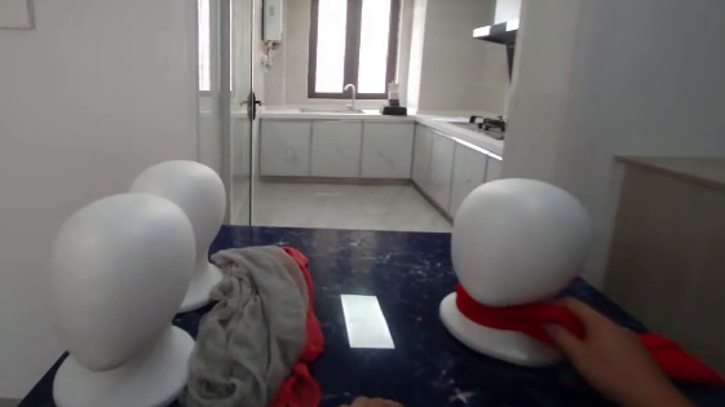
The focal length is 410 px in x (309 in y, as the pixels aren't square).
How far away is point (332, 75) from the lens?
4.035 m

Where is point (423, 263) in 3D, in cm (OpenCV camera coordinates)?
(10.9, 14.3, 91.4)

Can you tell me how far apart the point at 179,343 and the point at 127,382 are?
0.257ft

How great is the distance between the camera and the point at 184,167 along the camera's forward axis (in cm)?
63.9

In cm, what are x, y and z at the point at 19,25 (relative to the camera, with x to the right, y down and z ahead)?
(-75.8, -49.9, 68.1)

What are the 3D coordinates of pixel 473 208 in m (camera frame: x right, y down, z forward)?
(0.148, 0.001, 0.631)

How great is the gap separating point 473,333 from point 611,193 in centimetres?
71.2

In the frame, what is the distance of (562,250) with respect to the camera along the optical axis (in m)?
0.642

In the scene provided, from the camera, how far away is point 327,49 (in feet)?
12.649

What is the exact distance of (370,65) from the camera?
396.8cm

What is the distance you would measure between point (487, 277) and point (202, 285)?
0.433 m

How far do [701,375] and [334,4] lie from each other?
13.325ft

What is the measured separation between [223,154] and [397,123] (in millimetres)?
2898

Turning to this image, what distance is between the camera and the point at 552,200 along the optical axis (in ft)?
2.085

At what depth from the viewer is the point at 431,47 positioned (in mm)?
3510

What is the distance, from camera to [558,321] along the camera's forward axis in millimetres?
632

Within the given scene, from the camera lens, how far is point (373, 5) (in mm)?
3648

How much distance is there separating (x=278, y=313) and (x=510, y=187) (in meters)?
0.399
